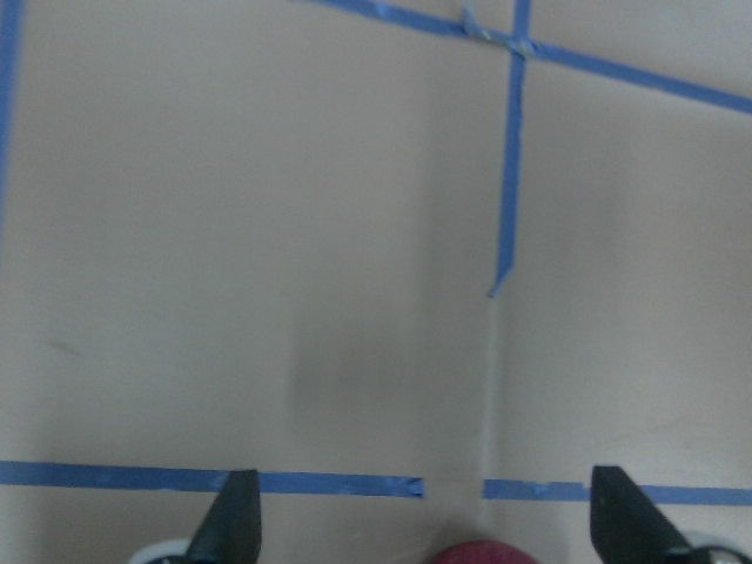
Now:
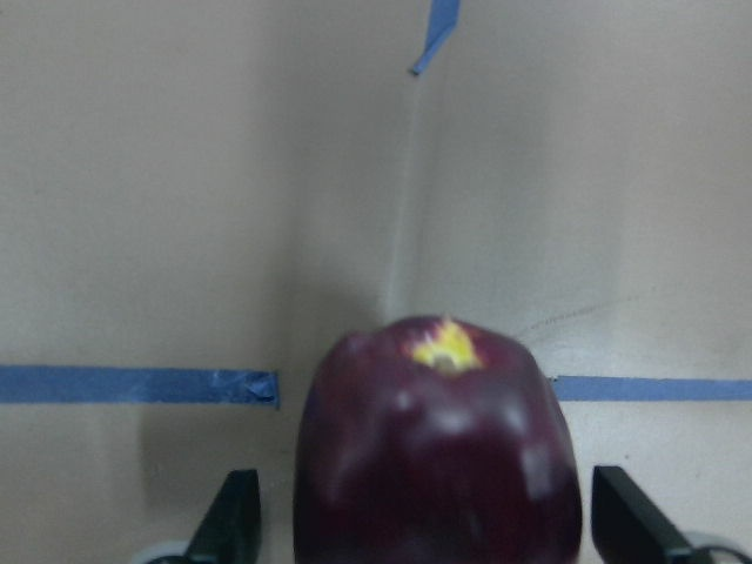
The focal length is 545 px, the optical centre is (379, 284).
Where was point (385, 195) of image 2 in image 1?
[482, 369]
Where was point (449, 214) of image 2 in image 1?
[522, 378]
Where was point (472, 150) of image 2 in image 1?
[534, 338]
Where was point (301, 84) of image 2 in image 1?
[431, 312]
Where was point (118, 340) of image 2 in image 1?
[338, 458]
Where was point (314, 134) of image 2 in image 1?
[439, 338]
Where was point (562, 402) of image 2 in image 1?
hidden
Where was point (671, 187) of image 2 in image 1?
[681, 348]
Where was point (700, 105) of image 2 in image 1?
[697, 291]
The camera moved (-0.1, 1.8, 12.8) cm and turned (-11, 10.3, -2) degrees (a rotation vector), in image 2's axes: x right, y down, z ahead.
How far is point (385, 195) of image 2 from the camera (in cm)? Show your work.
Same point in image 1: (482, 369)
Lens distortion: small
Without the rotation = (482, 369) rotated by (11, -10.3, 2) degrees = (381, 265)
Parallax in y = 265 - 195 = 70 px
Pixels from centre = 265 - 284 = -19 px
Depth = (focal length × move down - pixels from centre × move ahead) / parallax = (545 × 1.8 - (-19) × 12.8) / 70 = (981 - (-243.2)) / 70 = 1224.2 / 70 = 17.5 cm
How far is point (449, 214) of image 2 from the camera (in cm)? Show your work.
Same point in image 1: (522, 378)
Lens distortion: small
Without the rotation = (522, 378) rotated by (11, -10.3, 2) degrees = (418, 274)
Parallax in y = 274 - 214 = 60 px
Pixels from centre = 274 - 284 = -10 px
Depth = (focal length × move down - pixels from centre × move ahead) / parallax = (545 × 1.8 - (-10) × 12.8) / 60 = (981 - (-128)) / 60 = 1109 / 60 = 18.5 cm
